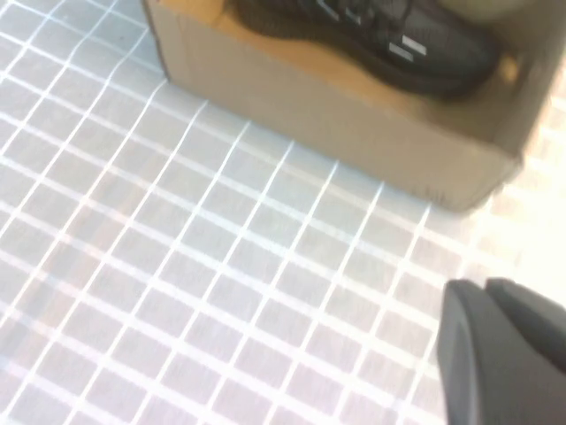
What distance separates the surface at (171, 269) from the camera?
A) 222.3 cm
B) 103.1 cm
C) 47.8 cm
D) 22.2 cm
C) 47.8 cm
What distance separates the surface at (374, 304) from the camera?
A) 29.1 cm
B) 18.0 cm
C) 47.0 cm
C) 47.0 cm
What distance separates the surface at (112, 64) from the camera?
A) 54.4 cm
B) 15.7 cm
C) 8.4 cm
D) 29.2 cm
A) 54.4 cm
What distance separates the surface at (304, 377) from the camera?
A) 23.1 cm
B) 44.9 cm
B) 44.9 cm
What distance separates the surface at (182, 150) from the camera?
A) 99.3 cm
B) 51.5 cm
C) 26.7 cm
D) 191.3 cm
B) 51.5 cm
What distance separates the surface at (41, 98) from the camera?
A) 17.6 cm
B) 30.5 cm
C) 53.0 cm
C) 53.0 cm
